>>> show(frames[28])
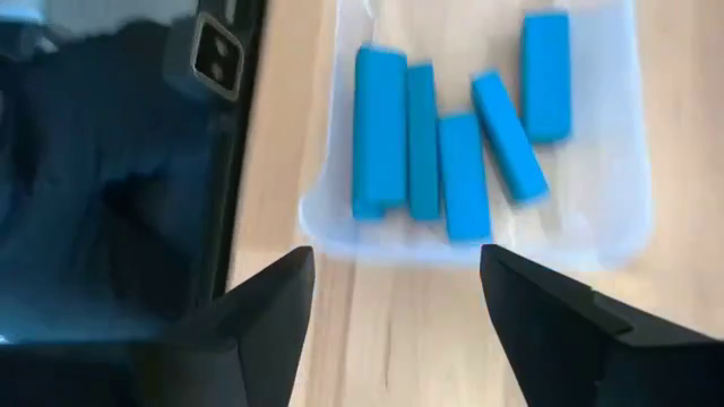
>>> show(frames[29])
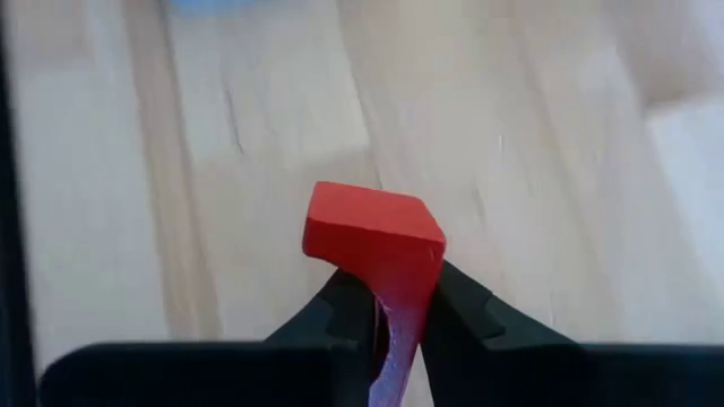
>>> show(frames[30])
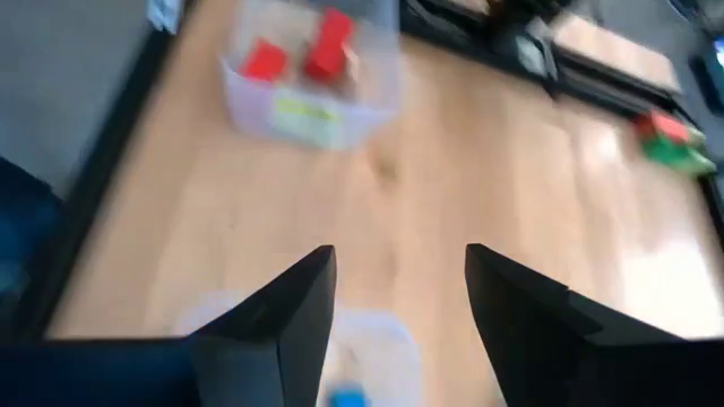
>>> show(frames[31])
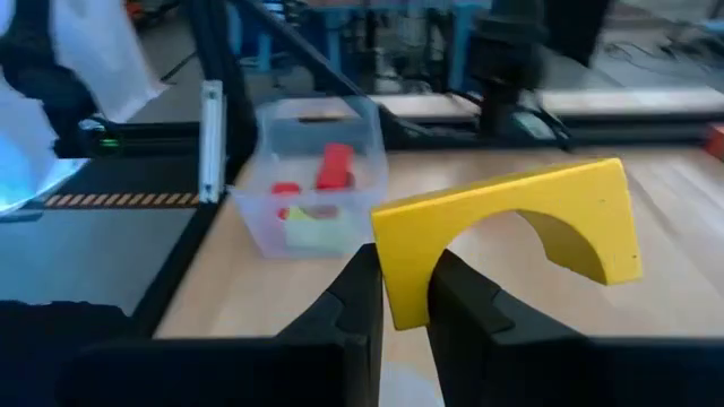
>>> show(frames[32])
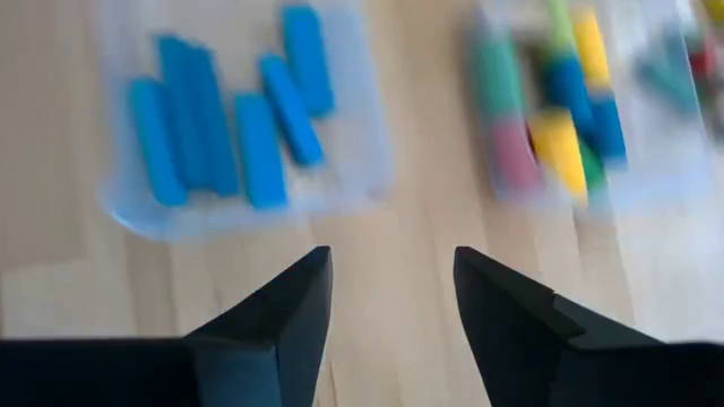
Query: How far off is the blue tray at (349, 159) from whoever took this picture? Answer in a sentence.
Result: Its depth is about 277 millimeters.
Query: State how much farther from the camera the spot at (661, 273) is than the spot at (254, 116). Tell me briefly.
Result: About 111 millimeters further away.
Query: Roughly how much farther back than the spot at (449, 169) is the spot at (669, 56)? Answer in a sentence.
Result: The gap is 80 millimeters.
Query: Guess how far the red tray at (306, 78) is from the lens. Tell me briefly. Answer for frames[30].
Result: 362 millimeters or so.
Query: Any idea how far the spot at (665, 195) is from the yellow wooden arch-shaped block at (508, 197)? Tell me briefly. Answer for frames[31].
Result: Roughly 442 millimeters.
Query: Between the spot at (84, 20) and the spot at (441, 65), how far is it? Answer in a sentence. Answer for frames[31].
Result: My estimate is 2202 millimeters.
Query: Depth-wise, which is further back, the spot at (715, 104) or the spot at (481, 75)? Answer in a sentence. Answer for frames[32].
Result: It would be the spot at (715, 104).
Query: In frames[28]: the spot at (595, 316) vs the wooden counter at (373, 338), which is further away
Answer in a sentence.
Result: The wooden counter at (373, 338) is the farther one.
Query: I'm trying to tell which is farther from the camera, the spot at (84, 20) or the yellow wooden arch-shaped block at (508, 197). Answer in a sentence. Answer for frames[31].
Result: The spot at (84, 20) is more distant.
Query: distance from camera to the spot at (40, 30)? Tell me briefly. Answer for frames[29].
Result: Depth: 208 millimeters.
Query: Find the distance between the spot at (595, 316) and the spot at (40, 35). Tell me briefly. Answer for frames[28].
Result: Around 791 millimeters, point to point.
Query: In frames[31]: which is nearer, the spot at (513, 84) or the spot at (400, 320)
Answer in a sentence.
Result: The spot at (400, 320) is nearer.
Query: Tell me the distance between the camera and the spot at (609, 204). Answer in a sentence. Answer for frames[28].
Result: That's 203 millimeters.
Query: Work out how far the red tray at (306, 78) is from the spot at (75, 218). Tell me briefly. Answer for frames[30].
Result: approx 226 millimeters
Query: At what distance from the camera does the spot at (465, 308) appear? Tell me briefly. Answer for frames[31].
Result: Somewhere near 68 millimeters.
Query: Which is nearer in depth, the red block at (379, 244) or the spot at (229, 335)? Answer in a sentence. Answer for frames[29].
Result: The red block at (379, 244) is closest.
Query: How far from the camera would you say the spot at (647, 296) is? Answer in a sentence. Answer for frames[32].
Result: The camera is 344 millimeters from the spot at (647, 296).
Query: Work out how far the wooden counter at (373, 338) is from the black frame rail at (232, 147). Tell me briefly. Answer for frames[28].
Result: roughly 169 millimeters
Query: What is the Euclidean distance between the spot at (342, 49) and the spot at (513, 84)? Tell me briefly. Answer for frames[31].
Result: 1414 millimeters or so.
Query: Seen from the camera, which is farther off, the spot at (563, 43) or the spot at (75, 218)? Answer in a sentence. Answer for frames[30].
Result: The spot at (563, 43) is deeper.
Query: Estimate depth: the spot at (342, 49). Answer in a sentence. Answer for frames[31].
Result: I'd say 1701 millimeters.
